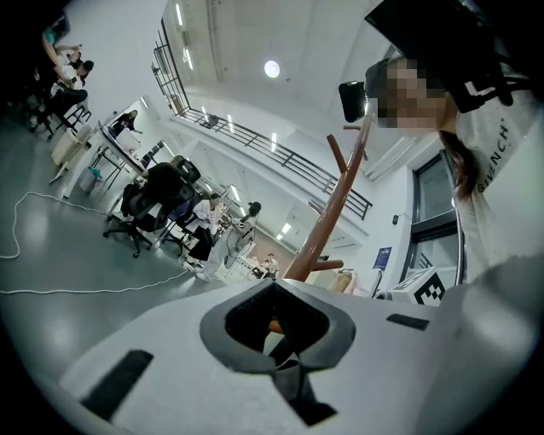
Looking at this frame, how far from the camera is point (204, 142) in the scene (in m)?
3.278

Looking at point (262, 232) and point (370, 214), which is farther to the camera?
point (262, 232)

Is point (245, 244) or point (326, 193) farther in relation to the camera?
point (326, 193)

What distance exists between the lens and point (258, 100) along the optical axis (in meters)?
3.673

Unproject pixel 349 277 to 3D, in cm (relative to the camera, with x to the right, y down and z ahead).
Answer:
(121.8, 95.6, 175.4)

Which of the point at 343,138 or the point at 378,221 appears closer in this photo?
the point at 378,221

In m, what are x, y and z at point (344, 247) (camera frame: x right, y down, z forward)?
(2.039, 0.863, 3.324)

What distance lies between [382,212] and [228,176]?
196.04 inches

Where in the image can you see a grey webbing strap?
(293, 385)

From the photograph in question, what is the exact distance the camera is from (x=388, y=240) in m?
1.876

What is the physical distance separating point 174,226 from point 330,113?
5.147 metres

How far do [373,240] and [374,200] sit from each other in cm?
140.2

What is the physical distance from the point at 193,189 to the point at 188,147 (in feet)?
9.984

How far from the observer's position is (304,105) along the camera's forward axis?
3283 millimetres

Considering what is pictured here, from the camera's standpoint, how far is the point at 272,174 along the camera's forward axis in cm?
305.2

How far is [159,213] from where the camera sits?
43.90 inches

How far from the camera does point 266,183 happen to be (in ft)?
10.836

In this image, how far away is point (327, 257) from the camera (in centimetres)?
393.2
